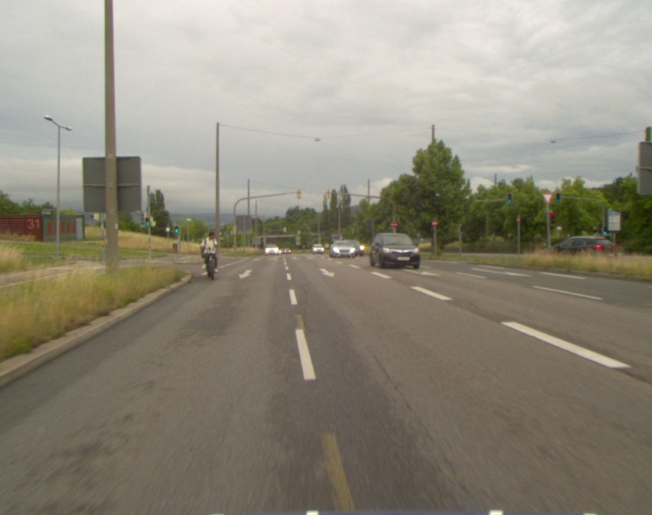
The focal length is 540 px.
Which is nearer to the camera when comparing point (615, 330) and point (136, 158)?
point (615, 330)

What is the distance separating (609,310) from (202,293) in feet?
32.6

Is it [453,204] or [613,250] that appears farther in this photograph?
[453,204]

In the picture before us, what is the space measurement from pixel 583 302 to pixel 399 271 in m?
10.1

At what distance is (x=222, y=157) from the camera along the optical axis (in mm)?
47614

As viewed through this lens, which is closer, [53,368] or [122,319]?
[53,368]

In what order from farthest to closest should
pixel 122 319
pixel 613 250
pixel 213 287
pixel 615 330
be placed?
1. pixel 613 250
2. pixel 213 287
3. pixel 122 319
4. pixel 615 330

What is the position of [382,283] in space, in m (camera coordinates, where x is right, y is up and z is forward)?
(1.70, -0.78, 16.64)

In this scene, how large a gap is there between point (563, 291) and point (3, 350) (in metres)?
12.8

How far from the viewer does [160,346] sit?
8.33 metres

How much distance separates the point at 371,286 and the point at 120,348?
871 cm

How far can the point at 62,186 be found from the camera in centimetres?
3275

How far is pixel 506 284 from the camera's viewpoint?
16.7 m

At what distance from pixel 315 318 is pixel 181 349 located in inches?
121

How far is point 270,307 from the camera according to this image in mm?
12208

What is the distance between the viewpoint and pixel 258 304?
12.7 m

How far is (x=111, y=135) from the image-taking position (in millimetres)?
16779

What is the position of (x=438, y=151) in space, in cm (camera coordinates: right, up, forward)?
(926, 878, 4479)

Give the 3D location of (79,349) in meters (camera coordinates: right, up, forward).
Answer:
(-3.60, -1.34, 7.92)

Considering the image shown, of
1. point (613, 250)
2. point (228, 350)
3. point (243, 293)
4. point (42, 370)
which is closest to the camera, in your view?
point (42, 370)

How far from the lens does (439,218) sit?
44.3 m

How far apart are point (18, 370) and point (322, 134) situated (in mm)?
43620

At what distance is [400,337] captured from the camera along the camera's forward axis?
847 cm
